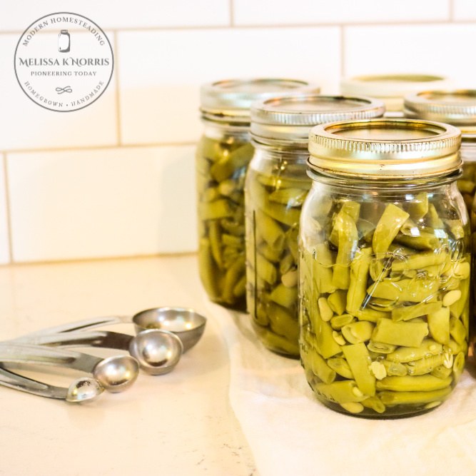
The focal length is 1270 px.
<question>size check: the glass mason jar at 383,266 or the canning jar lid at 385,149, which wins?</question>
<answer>glass mason jar</answer>
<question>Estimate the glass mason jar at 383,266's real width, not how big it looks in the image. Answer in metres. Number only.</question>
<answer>0.079</answer>
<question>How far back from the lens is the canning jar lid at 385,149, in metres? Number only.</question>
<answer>0.576</answer>
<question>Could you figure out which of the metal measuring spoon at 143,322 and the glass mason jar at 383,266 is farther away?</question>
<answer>metal measuring spoon</answer>
